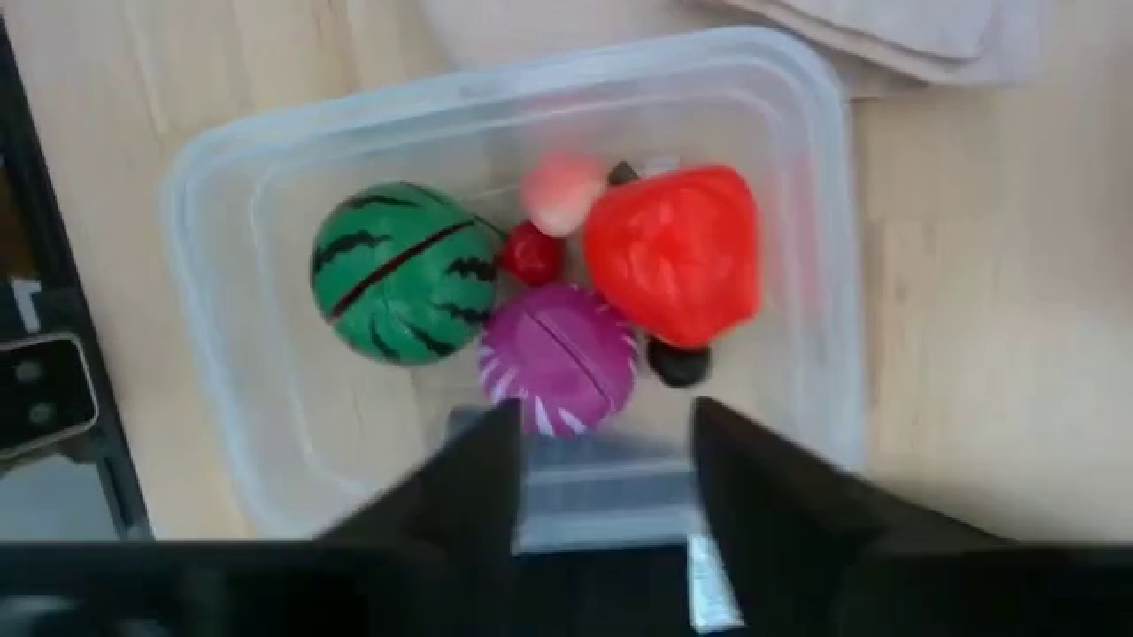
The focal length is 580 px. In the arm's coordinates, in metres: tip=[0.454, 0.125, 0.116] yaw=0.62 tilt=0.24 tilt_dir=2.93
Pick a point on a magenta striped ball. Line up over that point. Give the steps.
Magenta striped ball: pixel (562, 360)
Where the gripper would land: (633, 344)
Offset right in the image ≈ -0.020 m
Offset up in the image ≈ -0.004 m
Image right, in the arm's axes = (cos(yaw), sin(yaw)) = (cos(0.62), sin(0.62)) = (0.814, 0.581)
Image up, in the arm's axes = (-sin(yaw), cos(yaw)) = (-0.581, 0.814)
Move = offset right · image right + offset up · image up = -0.020 · (0.814, 0.581) + (-0.004) · (-0.581, 0.814) = (-0.014, -0.015) m
Target = tip + move = (0.454, 0.125) + (-0.014, -0.015) = (0.440, 0.110) m
Distance to move = √((-0.014)² + (-0.015)²) = 0.021 m
Lined up already (within 0.02 m)? 0.021 ≥ 0.02, so no
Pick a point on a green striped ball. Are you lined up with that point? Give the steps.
Green striped ball: pixel (404, 271)
Where the gripper would land: (633, 344)
Offset right in the image ≈ -0.065 m
Offset up in the image ≈ 0.023 m
Image right, in the arm's axes = (cos(yaw), sin(yaw)) = (cos(0.62), sin(0.62)) = (0.814, 0.581)
Image up, in the arm's axes = (-sin(yaw), cos(yaw)) = (-0.581, 0.814)
Move = offset right · image right + offset up · image up = -0.065 · (0.814, 0.581) + 0.023 · (-0.581, 0.814) = (-0.066, -0.019) m
Target = tip + move = (0.454, 0.125) + (-0.066, -0.019) = (0.388, 0.106) m
Distance to move = √((-0.066)² + (-0.019)²) = 0.069 m
Lined up (within 0.02 m)? 0.069 ≥ 0.02, so no
